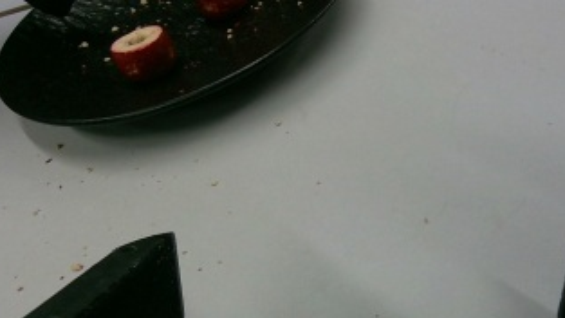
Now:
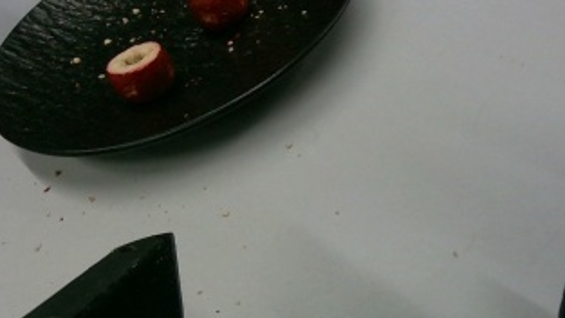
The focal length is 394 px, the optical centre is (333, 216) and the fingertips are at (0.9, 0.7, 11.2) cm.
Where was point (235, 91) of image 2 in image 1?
[230, 69]
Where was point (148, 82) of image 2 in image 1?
[149, 61]
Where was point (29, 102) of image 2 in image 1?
[37, 80]
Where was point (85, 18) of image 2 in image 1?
[96, 8]
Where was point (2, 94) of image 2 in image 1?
[13, 73]
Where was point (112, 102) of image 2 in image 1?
[115, 81]
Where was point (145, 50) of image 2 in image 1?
[148, 32]
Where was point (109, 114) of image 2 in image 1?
[111, 92]
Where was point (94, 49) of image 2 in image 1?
[102, 35]
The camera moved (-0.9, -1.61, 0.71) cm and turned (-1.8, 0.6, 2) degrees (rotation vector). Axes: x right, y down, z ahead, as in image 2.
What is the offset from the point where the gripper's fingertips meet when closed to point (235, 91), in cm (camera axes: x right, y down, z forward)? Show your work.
Match in image 1: (230, 69)
Lens distortion: small
Corrected for the turn = (230, 69) rotated by (1.8, -0.6, -2) degrees = (219, 58)
Shift in y = 58 − 91 = -33 px
Pixels from centre = 58 − 216 = -158 px
Depth = (focal length × move down − pixels from centre × move ahead) / shift = (394 × (-1.61) − (-158) × 0.71) / (-33) = (-634.34 − (-112.18)) / (-33) = -522.16 / (-33) = 15.8 cm
Right of the camera = (x − centre x) × depth / focal length = (235 − 333) × 15.8 / 394 = -3.9 cm
Down from the camera = (y − centre y) × depth / focal length = (91 − 216) × 15.8 / 394 = -5.0 cm
Offset = (right, down, depth) − fingertips = (-3.9, -5.0, 15.8) − (0.9, 0.7, 11.2) = (-4.8, -5.7, 4.6) cm
Between the fingers? no
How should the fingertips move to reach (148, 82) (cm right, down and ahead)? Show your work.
Match in image 1: (149, 61)
Lens distortion: small
Corrected for the turn = (149, 61) rotated by (1.8, -0.6, -2) degrees = (136, 52)
Shift in y = 52 − 82 = -30 px
Pixels from centre = 52 − 216 = -164 px
Depth = (focal length × move down − pixels from centre × move ahead) / shift = (394 × (-1.61) − (-164) × 0.71) / (-30) = (-634.34 − (-116.44)) / (-30) = -517.9 / (-30) = 17.3 cm
Right of the camera = (x − centre x) × depth / focal length = (148 − 333) × 17.3 / 394 = -8.1 cm
Down from the camera = (y − centre y) × depth / focal length = (82 − 216) × 17.3 / 394 = -5.9 cm
Offset = (right, down, depth) − fingertips = (-8.1, -5.9, 17.3) − (0.9, 0.7, 11.2) = (-9.0, -6.6, 6.1) cm
Between the fingers? no
